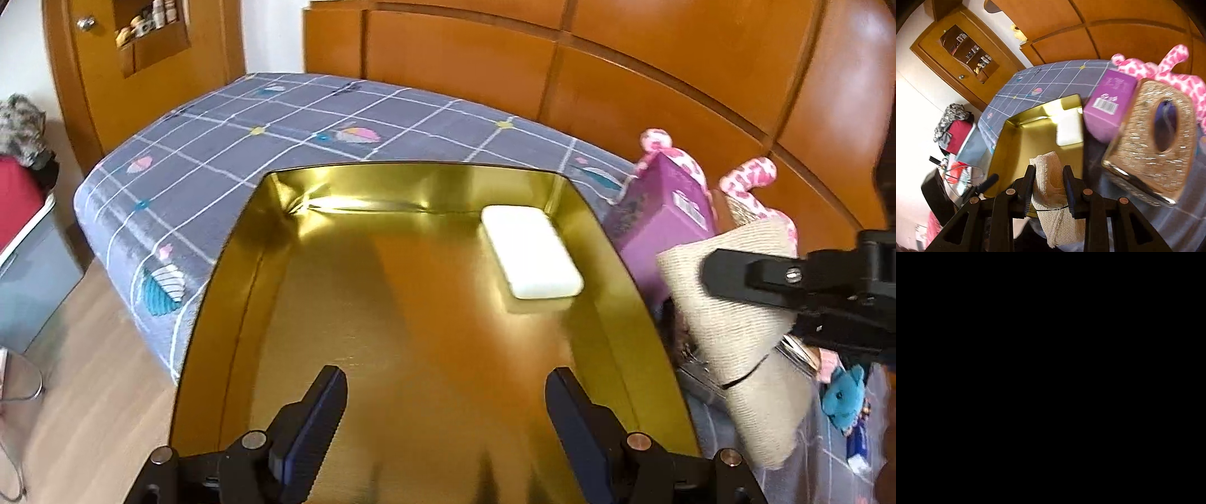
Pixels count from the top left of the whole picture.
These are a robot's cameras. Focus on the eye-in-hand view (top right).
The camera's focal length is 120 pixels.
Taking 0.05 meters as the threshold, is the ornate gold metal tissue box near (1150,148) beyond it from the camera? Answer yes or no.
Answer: yes
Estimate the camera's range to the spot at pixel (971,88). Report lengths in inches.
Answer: About 58.0 inches from the camera.
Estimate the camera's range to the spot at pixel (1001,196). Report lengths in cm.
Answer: Around 6.3 centimeters.
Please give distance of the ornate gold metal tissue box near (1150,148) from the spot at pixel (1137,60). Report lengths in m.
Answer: That's roughly 0.196 meters.
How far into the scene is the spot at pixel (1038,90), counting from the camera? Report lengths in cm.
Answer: Roughly 51.0 centimeters.
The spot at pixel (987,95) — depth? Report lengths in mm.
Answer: It's 1681 millimeters away.
